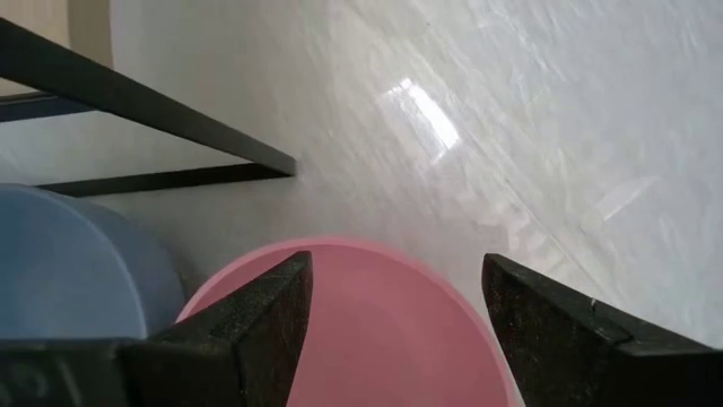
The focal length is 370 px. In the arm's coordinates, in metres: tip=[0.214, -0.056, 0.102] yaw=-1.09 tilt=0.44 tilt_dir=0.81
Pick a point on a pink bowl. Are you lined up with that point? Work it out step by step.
Pink bowl: at (400, 351)
Going straight down, the gripper lands at: (405, 257)
Offset right in the image: about -0.006 m
Offset up in the image: about -0.059 m
Image right, in the arm's axes = (cos(yaw), sin(yaw)) = (cos(-1.09), sin(-1.09)) = (0.462, -0.887)
Image up, in the arm's axes = (-sin(yaw), cos(yaw)) = (0.887, 0.462)
Move = offset right * image right + offset up * image up = -0.006 * (0.462, -0.887) + (-0.059) * (0.887, 0.462) = (-0.055, -0.022) m
New position = tip + move = (0.214, -0.056) + (-0.055, -0.022) = (0.159, -0.078) m
Distance to move = sqrt((-0.055)^2 + (-0.022)^2) = 0.059 m
Lined up (within 0.02 m)? 0.059 >= 0.02, so no
